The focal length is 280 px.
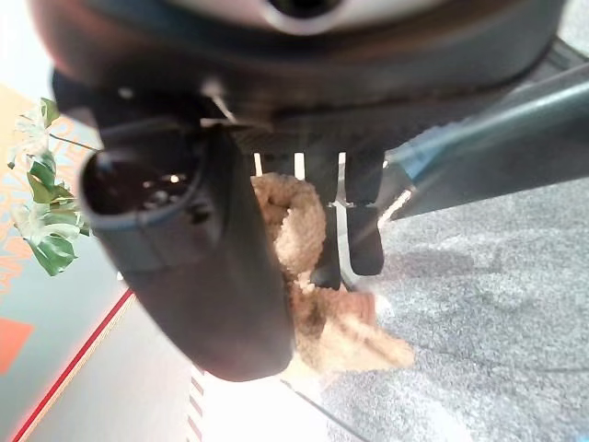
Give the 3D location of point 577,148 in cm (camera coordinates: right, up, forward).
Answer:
(18.5, 5.2, 18.2)

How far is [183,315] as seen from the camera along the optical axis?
0.064 metres

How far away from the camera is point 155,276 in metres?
0.057

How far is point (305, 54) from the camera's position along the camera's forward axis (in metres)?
0.045

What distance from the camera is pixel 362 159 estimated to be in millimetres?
97

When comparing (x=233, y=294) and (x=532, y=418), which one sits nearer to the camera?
(x=233, y=294)

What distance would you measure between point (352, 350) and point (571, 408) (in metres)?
0.377

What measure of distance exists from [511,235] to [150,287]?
0.533 m

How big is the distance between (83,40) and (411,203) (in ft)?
0.911

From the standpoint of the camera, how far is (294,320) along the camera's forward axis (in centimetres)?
9.1

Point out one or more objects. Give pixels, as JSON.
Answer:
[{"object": "fabric", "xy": [307, 277]}]

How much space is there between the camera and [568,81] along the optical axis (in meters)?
0.173

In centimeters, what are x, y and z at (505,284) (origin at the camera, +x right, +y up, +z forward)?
(30.4, -8.2, 40.6)

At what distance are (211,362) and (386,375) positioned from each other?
488 millimetres

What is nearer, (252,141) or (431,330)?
(252,141)

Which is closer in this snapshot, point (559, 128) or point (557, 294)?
point (559, 128)

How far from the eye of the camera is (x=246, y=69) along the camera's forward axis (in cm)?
4.7

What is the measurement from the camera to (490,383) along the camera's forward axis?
35.7cm
